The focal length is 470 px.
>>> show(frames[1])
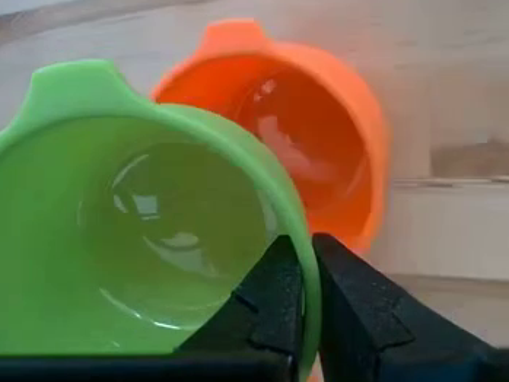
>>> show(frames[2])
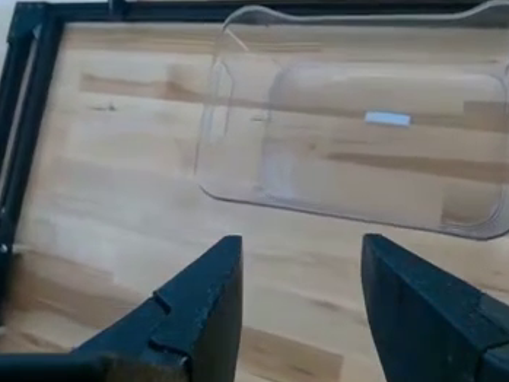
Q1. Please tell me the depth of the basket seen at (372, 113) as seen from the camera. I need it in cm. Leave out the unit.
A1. 45.4

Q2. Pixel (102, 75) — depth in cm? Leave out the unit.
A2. 60.1

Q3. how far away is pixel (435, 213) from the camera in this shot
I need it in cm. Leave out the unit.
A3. 42.1

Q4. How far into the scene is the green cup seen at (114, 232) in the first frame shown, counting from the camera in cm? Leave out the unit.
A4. 13.7

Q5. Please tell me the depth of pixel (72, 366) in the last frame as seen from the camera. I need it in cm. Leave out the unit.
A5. 3.5

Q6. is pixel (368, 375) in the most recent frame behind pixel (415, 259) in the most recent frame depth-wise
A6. Yes.

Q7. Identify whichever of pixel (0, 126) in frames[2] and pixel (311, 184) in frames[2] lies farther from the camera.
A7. pixel (0, 126) in frames[2]

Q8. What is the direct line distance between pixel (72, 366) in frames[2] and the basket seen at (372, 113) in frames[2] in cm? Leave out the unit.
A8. 44.6

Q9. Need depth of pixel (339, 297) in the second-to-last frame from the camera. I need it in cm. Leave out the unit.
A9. 7.6

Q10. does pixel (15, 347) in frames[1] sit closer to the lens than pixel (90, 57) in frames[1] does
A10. Yes.

